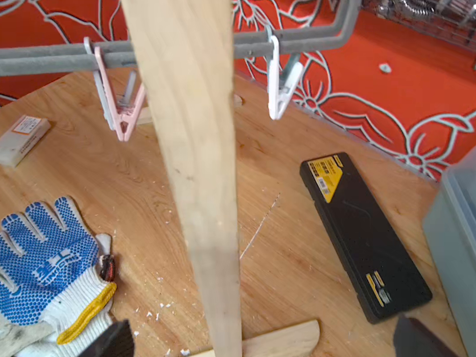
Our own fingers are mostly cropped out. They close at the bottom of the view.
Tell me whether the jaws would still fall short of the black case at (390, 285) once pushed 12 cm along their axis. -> yep
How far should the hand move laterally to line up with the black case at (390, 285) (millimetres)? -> Close to 163 mm right.
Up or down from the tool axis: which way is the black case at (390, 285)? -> It's down.
